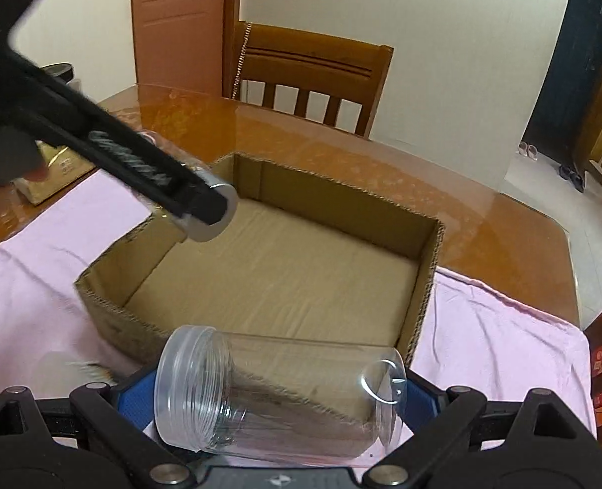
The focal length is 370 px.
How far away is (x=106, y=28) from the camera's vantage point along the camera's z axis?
3.806 feet

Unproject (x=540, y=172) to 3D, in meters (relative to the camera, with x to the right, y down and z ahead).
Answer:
(1.919, -0.624, 2.496)

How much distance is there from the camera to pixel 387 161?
588mm

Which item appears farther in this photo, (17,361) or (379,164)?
(379,164)

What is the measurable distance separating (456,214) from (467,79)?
1584mm

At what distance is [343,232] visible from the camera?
1.387 ft

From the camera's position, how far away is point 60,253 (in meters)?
0.36

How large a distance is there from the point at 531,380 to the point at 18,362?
0.51 m

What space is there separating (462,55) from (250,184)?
1.74m

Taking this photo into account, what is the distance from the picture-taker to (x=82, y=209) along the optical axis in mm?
421

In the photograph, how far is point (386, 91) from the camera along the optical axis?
1.93m

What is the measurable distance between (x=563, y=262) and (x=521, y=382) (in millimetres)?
270

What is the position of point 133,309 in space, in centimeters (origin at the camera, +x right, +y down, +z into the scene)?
(-15.2, 5.7, 31.1)

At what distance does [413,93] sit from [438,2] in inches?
21.71

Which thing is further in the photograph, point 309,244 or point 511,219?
point 511,219

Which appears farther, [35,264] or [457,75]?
[457,75]

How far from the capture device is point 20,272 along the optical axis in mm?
335

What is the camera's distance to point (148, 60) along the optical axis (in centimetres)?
152.1

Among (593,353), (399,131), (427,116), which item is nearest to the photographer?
(593,353)

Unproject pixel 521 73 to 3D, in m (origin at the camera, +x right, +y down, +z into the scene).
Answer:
(1.130, -0.899, 1.514)

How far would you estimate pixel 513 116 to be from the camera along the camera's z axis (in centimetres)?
168.1

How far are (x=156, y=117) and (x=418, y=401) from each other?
665mm

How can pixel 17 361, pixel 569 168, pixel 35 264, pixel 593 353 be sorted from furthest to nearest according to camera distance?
1. pixel 569 168
2. pixel 593 353
3. pixel 35 264
4. pixel 17 361
